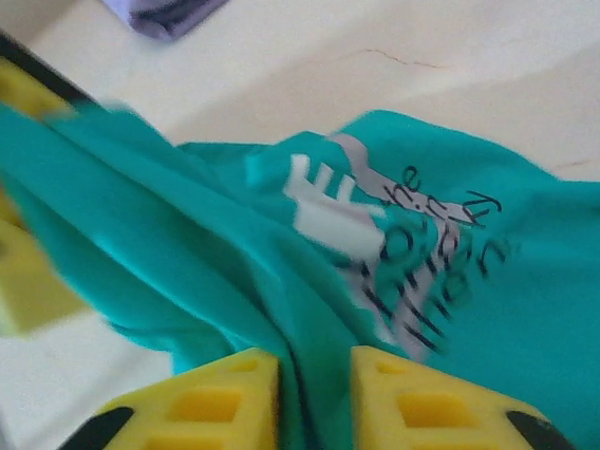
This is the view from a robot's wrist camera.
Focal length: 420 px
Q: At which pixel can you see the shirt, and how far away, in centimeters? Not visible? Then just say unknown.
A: (315, 385), 8.3 cm
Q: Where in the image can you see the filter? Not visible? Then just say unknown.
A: unknown
